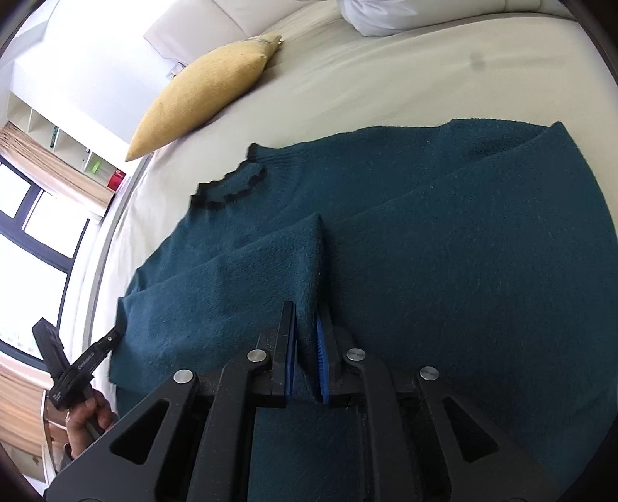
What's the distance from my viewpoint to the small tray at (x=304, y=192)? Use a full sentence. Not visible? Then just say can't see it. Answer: can't see it
dist the dark teal sweater at (x=406, y=239) to the spot at (x=379, y=219)? Use a full sentence. Not visible? Then just say can't see it. Answer: The actual distance between the dark teal sweater at (x=406, y=239) and the spot at (x=379, y=219) is close to 2.1 centimetres.
